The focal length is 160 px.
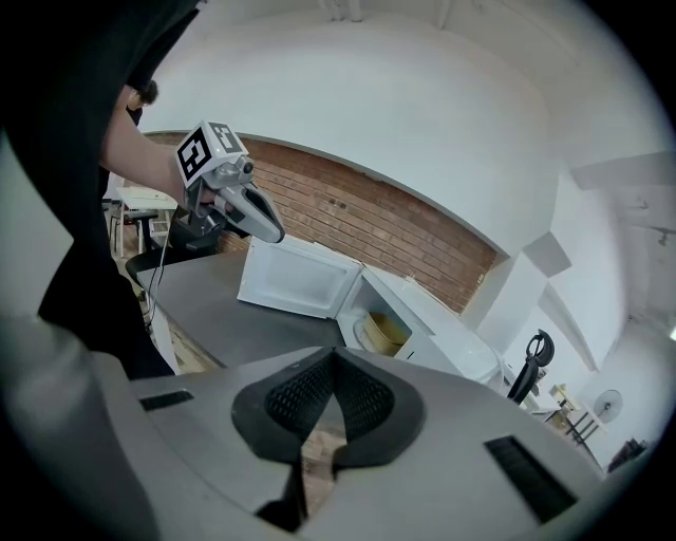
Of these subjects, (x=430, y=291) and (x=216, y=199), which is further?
(x=430, y=291)

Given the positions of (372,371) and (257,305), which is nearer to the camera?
(372,371)

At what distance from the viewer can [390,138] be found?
68.0cm

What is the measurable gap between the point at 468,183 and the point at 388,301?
838 millimetres

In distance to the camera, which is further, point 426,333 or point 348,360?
point 426,333

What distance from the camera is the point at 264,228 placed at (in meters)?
0.198

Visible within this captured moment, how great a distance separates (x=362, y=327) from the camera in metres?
0.559

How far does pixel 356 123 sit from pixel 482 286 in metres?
1.281

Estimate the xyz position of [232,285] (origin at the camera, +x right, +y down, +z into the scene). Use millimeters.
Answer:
(-383, 58, 515)

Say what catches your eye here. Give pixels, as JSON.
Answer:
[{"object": "container", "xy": [387, 331]}]

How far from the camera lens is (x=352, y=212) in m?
0.934

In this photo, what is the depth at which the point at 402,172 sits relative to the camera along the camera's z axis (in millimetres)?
715

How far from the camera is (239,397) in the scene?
0.053 m

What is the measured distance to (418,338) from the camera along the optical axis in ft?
0.893

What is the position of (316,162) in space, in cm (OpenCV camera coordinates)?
(-14.2, -67.7, 89.2)

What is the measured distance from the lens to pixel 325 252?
1.621ft

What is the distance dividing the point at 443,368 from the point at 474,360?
3.40 inches

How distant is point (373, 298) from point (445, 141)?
918 mm
